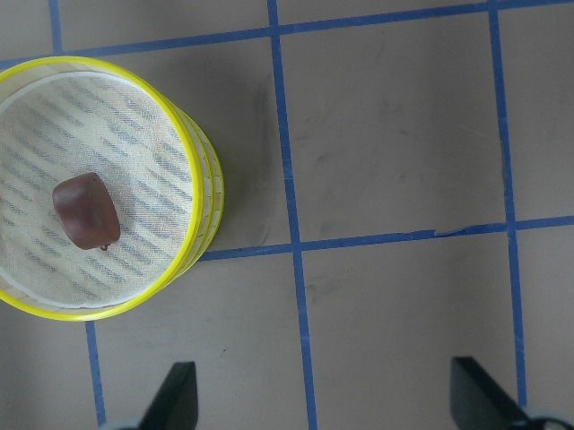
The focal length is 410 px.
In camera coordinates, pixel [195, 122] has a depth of 18.1 in.
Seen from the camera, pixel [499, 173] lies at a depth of 17.9 in.
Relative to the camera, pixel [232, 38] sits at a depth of 17.9 in.
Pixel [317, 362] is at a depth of 18.5 in.
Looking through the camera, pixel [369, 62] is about 17.8 in away.
